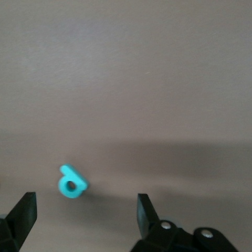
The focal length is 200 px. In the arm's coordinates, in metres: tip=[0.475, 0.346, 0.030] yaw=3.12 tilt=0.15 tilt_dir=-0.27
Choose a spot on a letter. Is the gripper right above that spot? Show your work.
Letter: at (71, 182)
Spot straight below the gripper: (96, 183)
Offset right in the picture ~ -0.025 m
Offset up in the picture ~ 0.000 m
Picture right, in the arm's axes = (cos(yaw), sin(yaw)) = (cos(3.12), sin(3.12)) = (-1.000, 0.022)
Picture up, in the arm's axes = (-sin(yaw), cos(yaw)) = (-0.022, -1.000)
Move = offset right * picture right + offset up * picture up = -0.025 * (-1.000, 0.022) + 0.000 * (-0.022, -1.000) = (0.025, -0.001) m
Target = tip + move = (0.475, 0.346) + (0.025, -0.001) = (0.500, 0.345) m
Distance to move = sqrt(0.025**2 + (-0.001)**2) = 0.025 m
Lined up (within 0.02 m)? 0.025 >= 0.02, so no
